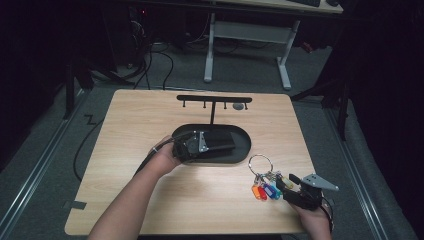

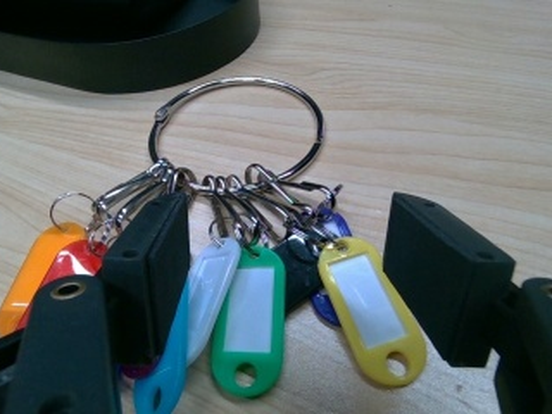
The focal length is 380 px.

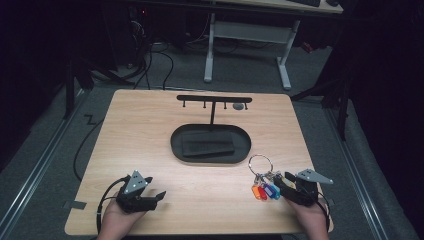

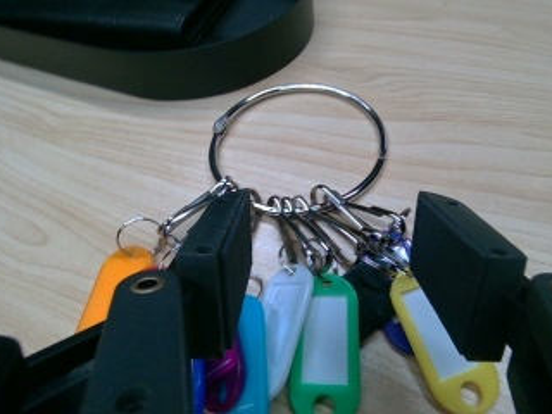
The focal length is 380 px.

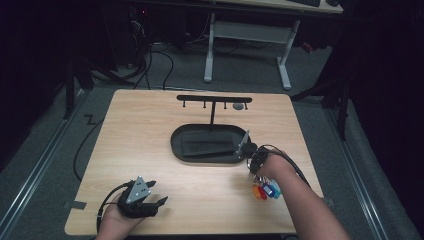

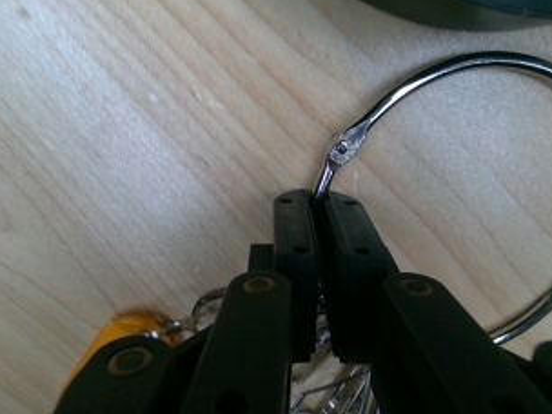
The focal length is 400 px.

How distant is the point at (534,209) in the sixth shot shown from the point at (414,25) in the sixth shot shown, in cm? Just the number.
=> 6.2
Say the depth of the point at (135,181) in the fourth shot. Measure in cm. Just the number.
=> 18.2
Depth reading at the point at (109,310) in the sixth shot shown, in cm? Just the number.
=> 11.5
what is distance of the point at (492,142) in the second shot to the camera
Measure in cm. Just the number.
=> 17.5
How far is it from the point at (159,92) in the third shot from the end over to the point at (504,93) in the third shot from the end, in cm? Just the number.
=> 18.7
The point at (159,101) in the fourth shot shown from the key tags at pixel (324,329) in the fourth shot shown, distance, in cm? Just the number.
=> 16.2
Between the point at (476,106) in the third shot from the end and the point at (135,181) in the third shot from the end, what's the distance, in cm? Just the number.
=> 17.5
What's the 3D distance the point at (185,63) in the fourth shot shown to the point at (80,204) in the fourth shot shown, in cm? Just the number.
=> 8.7
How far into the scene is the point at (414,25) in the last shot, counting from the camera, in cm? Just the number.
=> 9.3
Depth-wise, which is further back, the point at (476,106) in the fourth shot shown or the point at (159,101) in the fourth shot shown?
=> point at (159,101) in the fourth shot shown
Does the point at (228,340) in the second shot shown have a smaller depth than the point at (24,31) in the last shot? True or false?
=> False.
